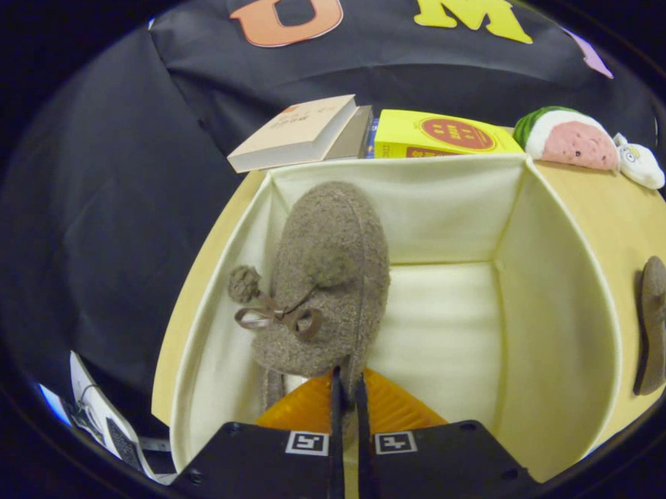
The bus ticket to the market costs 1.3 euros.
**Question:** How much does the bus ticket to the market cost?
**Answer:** 1.3 euros

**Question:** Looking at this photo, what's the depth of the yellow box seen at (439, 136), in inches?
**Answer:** 12.7 in

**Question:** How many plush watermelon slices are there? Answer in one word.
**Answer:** One

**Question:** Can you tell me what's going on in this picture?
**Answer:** A gripper is holding a fuzzy brown shoe with pom-poms over an open cream fabric box on a wooden table, with books and plush toys nearby.

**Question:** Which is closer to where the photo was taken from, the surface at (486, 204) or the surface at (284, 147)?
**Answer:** The surface at (486, 204)

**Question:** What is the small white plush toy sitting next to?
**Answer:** It is next to the plush watermelon slice.

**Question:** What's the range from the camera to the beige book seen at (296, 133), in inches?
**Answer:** 12.8 in

